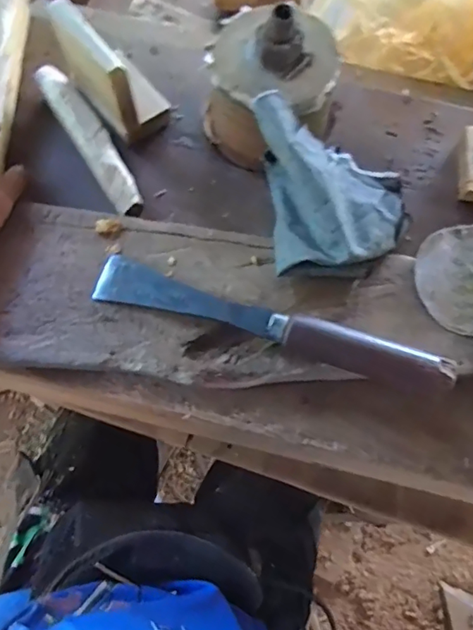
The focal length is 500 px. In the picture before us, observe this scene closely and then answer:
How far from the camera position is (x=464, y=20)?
0.612 m

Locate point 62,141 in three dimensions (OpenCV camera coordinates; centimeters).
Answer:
(-15.8, -15.3, 46.5)

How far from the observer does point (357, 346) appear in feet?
1.173

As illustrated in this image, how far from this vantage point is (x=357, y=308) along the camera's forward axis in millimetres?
400

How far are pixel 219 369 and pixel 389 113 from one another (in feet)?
0.975

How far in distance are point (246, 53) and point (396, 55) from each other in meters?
0.225

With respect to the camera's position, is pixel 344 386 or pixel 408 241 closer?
pixel 344 386

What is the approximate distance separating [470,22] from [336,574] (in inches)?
37.60

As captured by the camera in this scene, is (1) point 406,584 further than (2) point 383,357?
Yes

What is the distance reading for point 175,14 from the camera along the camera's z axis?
0.655 meters

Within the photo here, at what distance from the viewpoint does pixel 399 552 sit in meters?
1.049

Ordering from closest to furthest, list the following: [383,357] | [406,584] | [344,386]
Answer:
[383,357] → [344,386] → [406,584]

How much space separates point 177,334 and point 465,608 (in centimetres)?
98.4

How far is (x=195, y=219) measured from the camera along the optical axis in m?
0.454

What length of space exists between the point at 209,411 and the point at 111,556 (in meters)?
0.143

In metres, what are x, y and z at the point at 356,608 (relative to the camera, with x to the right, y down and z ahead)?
(0.248, 0.611, 0.997)

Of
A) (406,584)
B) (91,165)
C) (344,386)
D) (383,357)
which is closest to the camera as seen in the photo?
(383,357)

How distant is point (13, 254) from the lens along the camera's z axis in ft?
1.299

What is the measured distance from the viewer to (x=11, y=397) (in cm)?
111.5

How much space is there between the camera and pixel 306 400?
1.299 ft

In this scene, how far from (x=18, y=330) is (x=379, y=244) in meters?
0.282

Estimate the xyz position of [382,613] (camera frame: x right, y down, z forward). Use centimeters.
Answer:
(30.0, 62.0, 100.0)
